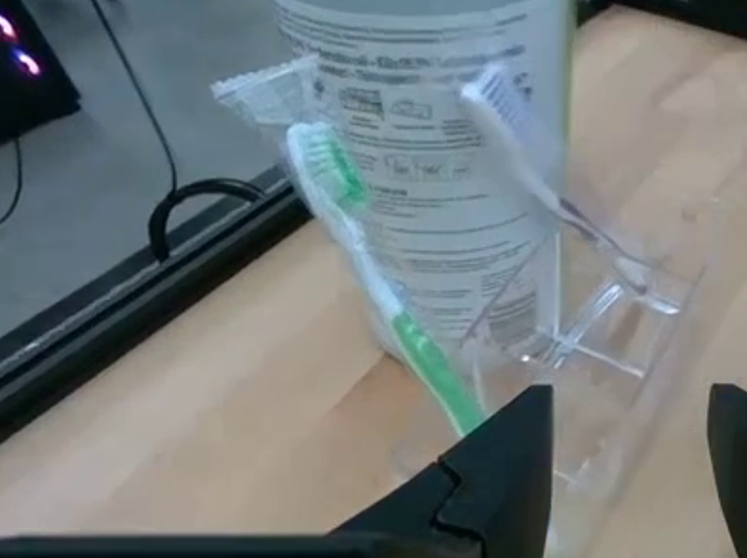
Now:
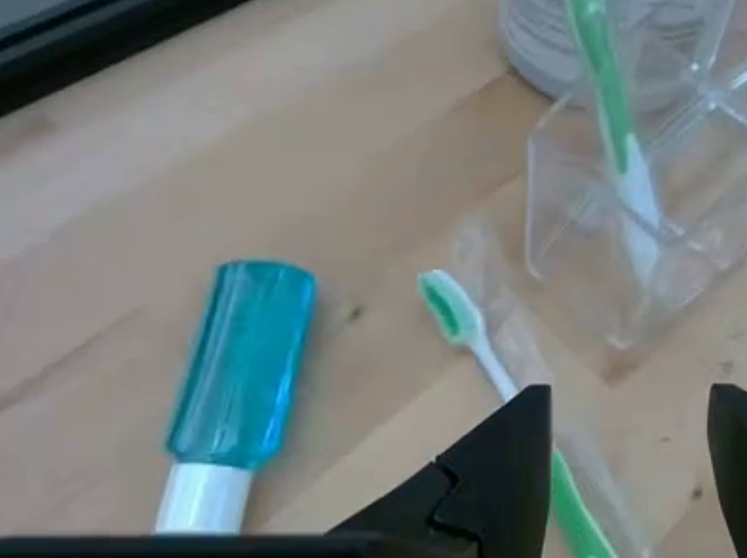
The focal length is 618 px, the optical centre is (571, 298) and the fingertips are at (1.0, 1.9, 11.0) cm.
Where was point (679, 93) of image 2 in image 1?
[538, 345]
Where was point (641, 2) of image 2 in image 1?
[477, 295]
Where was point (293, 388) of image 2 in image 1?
out of view
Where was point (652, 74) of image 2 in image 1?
[508, 339]
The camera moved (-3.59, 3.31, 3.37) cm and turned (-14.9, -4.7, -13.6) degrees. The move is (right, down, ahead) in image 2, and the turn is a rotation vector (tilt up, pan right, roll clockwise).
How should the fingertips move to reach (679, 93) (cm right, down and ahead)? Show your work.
Same point in image 1: (538, 345)
Lens distortion: small
With the camera's turn undone = (538, 345) rotated by (14.9, 4.7, 13.6) degrees = (597, 181)
Disparity in y = 181 − 93 = 88 px
Pixels from centre = 181 − 298 = -117 px
Depth = (focal length × move down − pixels from centre × move ahead) ÷ disparity = (618 × 3.31 − (-117) × 3.37) ÷ 88 = (2045.58 − (-394.29)) ÷ 88 = 2439.87 ÷ 88 = 27.7 cm
Right of the camera = (x − centre x) × depth ÷ focal length = (679 − 571) × 27.7 ÷ 618 = 4.8 cm
Down from the camera = (y − centre y) × depth ÷ focal length = (93 − 298) × 27.7 ÷ 618 = -9.2 cm
Offset = (right, down, depth) − fingertips = (4.8, -9.2, 27.7) − (1.0, 1.9, 11.0) = (3.8, -11.1, 16.7) cm
Between the fingers? no
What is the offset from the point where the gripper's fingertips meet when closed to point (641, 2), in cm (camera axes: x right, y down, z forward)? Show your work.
Same point in image 1: (477, 295)
Lens distortion: small
With the camera's turn undone = (477, 295) rotated by (14.9, 4.7, 13.6) degrees = (548, 116)
Disparity in y = 116 − 2 = 114 px
Pixels from centre = 116 − 298 = -182 px
Depth = (focal length × move down − pixels from centre × move ahead) ÷ disparity = (618 × 3.31 − (-182) × 3.37) ÷ 114 = (2045.58 − (-613.34)) ÷ 114 = 2658.92 ÷ 114 = 23.3 cm
Right of the camera = (x − centre x) × depth ÷ focal length = (641 − 571) × 23.3 ÷ 618 = 2.6 cm
Down from the camera = (y − centre y) × depth ÷ focal length = (2 − 298) × 23.3 ÷ 618 = -11.2 cm
Offset = (right, down, depth) − fingertips = (2.6, -11.2, 23.3) − (1.0, 1.9, 11.0) = (1.6, -13.1, 12.3) cm
Between the fingers? no
